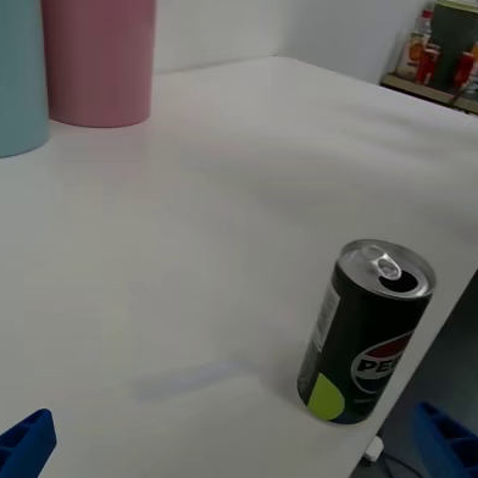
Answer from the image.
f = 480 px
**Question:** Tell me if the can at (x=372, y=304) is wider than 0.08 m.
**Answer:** no

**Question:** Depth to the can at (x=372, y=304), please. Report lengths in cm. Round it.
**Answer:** 24 cm

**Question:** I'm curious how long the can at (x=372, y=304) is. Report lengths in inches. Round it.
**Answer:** 4 in

